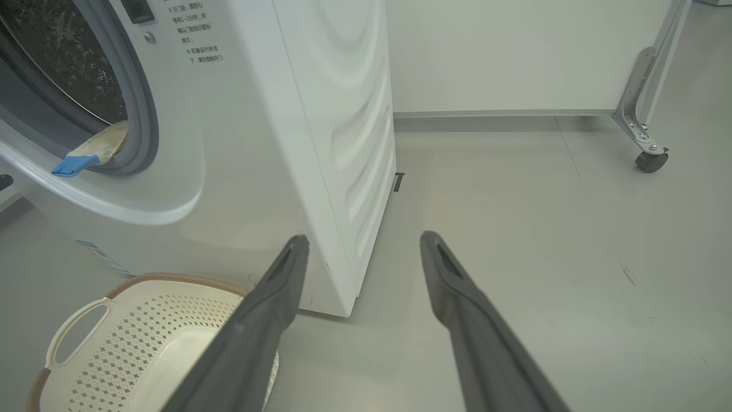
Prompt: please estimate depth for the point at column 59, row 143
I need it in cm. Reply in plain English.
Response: The point at column 59, row 143 sits 37.7 centimetres from the camera.

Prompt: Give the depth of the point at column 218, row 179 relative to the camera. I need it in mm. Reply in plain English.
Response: The range from the camera to the point at column 218, row 179 is 301 millimetres.

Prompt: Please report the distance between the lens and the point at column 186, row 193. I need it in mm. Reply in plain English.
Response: Along the camera's viewing axis, the point at column 186, row 193 is 363 millimetres out.

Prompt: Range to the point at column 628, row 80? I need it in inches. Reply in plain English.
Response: The z-distance from the camera to the point at column 628, row 80 is 26.4 inches.

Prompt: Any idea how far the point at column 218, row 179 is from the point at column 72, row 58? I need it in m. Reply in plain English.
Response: The distance of the point at column 218, row 179 from the point at column 72, row 58 is about 0.366 metres.

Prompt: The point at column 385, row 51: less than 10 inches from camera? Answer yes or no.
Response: no

